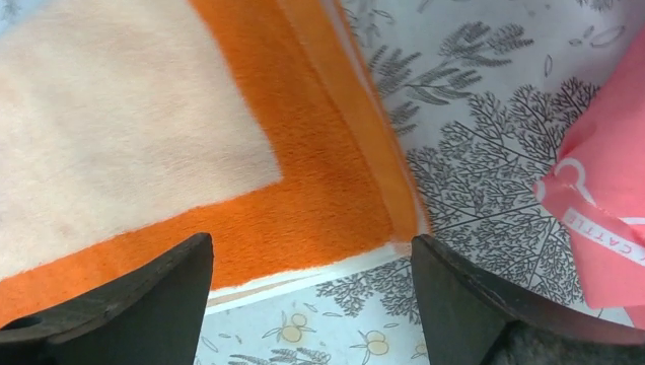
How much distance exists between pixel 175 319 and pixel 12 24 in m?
0.210

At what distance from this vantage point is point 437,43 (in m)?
0.177

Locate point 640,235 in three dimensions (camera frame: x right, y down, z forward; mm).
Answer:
(95, 16, 131)

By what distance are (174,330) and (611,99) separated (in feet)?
0.479

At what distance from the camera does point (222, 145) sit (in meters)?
0.216

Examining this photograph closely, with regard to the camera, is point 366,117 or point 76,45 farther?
point 76,45

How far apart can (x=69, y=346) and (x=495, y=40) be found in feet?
0.557

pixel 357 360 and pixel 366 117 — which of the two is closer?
pixel 366 117

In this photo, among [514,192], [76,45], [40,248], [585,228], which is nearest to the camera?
[585,228]

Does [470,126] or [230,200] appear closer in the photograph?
[470,126]

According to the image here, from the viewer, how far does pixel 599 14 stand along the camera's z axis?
0.160 metres

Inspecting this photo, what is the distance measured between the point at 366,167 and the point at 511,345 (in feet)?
0.431

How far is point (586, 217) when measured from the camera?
13.6cm

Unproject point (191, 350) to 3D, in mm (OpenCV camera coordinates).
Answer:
(-37, 47, 122)

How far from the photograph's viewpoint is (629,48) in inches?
6.24

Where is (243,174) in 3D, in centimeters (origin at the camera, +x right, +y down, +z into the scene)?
(-3.9, -0.4, 21.8)

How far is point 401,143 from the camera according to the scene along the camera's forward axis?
0.193 meters

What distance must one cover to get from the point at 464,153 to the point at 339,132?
0.055m

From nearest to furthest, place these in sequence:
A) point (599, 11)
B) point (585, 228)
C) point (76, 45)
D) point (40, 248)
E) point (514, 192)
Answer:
point (585, 228) → point (599, 11) → point (514, 192) → point (76, 45) → point (40, 248)

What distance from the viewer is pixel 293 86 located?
197 mm

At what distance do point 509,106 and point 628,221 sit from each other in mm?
65

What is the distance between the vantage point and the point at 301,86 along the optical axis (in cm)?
19.6

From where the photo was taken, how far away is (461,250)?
0.200 m
